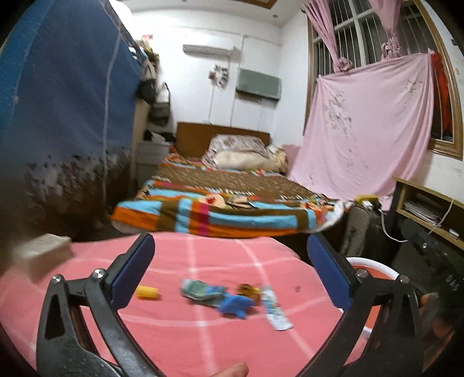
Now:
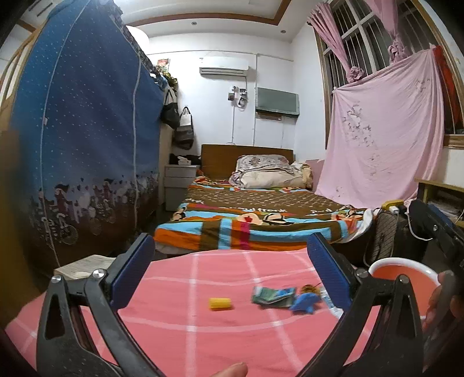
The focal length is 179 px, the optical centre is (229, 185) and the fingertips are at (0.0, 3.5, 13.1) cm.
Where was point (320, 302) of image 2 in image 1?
[259, 306]
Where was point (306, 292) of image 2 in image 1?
[238, 293]
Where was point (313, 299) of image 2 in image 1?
[244, 303]
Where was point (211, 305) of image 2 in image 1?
[138, 293]
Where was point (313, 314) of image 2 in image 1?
[245, 319]
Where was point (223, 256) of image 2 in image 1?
[165, 241]
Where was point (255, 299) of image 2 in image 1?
[183, 292]
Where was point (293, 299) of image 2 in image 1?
[221, 299]
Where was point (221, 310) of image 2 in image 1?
[148, 300]
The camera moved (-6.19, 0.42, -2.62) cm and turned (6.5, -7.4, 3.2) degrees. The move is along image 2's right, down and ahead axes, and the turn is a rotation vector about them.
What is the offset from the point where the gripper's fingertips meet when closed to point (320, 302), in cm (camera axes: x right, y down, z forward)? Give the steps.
In image 1: (259, 306)
Lens distortion: too large to triangulate
Depth by eye ≈ 19.2 cm
Right of the camera ≈ 13.4 cm
Down from the camera ≈ 17.2 cm
Offset = (right, down, depth) - fingertips = (13.4, 17.2, 19.2) - (0.0, 3.5, 13.1) = (13.4, 13.7, 6.1) cm
If I closed now, would that point be between the fingertips? no
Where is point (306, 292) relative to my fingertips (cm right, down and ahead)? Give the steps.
In image 1: (238, 293)
Lens distortion: too large to triangulate
Depth by eye ≈ 21.1 cm
Right of the camera ≈ 11.4 cm
Down from the camera ≈ 15.9 cm
Offset = (right, down, depth) - fingertips = (11.4, 15.9, 21.1) - (0.0, 3.5, 13.1) = (11.4, 12.4, 8.0) cm
If I closed now, would that point be between the fingertips? no
